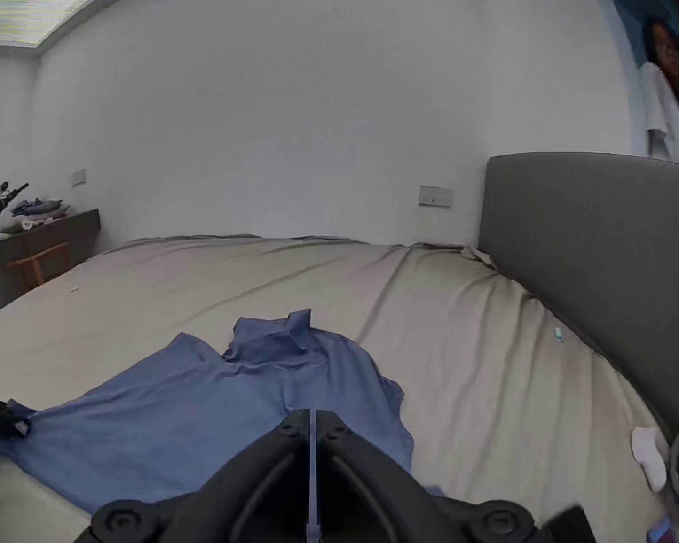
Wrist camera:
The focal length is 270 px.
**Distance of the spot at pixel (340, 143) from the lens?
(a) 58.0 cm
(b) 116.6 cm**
b

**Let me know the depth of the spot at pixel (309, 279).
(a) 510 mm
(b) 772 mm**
b

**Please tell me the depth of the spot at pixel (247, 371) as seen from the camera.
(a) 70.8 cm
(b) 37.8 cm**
b

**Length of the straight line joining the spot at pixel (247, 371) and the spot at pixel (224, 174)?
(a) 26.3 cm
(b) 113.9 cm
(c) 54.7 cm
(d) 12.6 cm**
b

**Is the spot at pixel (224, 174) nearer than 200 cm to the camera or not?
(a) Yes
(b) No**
a

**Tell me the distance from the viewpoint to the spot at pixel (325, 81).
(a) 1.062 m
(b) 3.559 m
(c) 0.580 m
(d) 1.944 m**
a

